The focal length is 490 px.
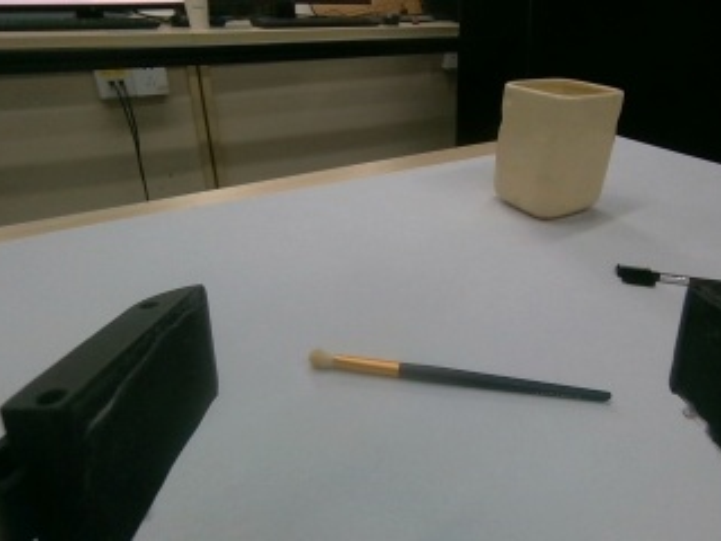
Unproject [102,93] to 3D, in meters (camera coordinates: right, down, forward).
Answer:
(-0.657, -0.453, 1.294)

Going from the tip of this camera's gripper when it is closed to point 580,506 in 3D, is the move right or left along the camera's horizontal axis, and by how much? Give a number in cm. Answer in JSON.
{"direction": "right", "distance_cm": 7.1}

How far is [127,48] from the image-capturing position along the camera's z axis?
1.013 meters

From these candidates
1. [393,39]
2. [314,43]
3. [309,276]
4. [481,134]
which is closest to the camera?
[309,276]

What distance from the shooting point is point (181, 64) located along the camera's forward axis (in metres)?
1.049

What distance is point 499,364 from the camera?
0.269 metres

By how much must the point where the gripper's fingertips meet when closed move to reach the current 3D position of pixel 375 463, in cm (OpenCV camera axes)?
(-1.1, 7.7, 10.1)

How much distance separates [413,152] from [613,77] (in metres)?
0.926

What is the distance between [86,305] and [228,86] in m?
1.302

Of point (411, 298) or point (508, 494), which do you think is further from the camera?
point (411, 298)

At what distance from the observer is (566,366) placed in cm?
26.6

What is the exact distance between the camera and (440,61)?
5.940 feet

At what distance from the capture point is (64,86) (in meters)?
1.256

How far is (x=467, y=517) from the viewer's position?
0.623 feet

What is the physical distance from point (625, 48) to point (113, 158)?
51.67 inches

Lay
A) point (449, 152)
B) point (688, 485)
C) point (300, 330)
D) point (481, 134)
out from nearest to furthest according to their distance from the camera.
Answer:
point (688, 485) < point (300, 330) < point (449, 152) < point (481, 134)

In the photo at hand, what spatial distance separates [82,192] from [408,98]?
1.116 meters

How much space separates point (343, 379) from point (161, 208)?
0.349 metres

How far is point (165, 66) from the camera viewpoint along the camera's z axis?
3.419 ft

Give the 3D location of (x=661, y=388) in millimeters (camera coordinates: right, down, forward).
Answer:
(160, 63, 248)

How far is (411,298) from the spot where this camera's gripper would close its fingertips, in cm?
21.6

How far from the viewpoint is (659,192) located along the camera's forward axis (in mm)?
497

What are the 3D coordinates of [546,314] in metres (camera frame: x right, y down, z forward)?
(0.121, 0.029, 0.309)

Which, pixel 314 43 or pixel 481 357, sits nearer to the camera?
pixel 481 357

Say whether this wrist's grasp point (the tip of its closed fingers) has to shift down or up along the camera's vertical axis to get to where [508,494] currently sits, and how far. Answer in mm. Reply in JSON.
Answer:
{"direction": "down", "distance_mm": 85}

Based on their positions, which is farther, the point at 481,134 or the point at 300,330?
the point at 481,134

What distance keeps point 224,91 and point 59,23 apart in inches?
17.35
